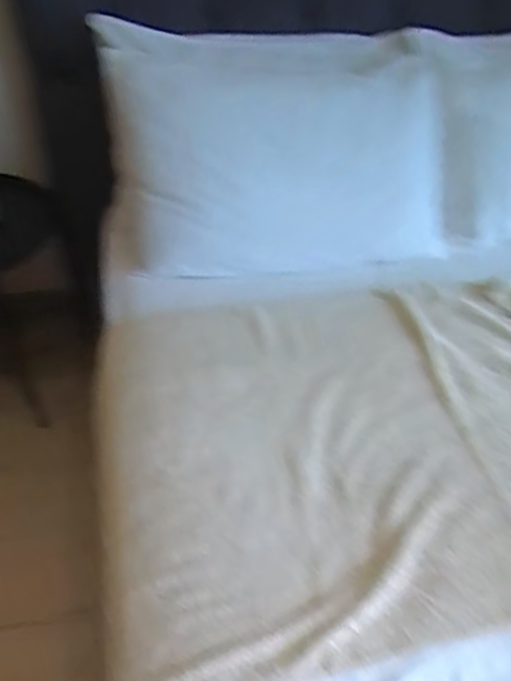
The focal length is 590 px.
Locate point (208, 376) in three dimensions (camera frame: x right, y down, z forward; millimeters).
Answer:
(-83, 63, 1025)

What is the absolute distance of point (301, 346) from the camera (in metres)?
1.084

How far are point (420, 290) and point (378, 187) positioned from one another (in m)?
0.269

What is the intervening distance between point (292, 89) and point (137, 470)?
2.853 ft

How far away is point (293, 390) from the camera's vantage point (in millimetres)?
1028

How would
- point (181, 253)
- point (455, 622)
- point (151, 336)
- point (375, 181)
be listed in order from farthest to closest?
point (375, 181)
point (181, 253)
point (151, 336)
point (455, 622)

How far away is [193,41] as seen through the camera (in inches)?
46.04

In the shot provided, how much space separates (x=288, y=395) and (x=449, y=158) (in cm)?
71.7

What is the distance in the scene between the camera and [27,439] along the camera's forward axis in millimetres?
1514

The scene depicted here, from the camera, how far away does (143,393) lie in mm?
1027

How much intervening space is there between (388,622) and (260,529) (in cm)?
20.6

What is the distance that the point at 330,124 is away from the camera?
1282 mm

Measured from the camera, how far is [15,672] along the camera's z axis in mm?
1125

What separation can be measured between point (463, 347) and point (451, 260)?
11.58 inches

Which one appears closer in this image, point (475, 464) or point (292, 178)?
point (475, 464)

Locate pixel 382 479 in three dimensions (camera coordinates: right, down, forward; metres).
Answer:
(0.197, 0.215, 0.920)

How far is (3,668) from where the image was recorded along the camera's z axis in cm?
113.1

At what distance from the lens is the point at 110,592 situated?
2.609 ft

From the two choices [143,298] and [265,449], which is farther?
[143,298]

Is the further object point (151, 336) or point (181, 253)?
point (181, 253)

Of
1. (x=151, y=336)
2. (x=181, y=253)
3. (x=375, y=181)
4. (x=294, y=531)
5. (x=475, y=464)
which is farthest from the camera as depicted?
(x=375, y=181)

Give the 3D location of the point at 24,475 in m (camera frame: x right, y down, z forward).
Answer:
(-0.585, 0.341, 1.493)

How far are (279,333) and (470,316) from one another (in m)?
0.387
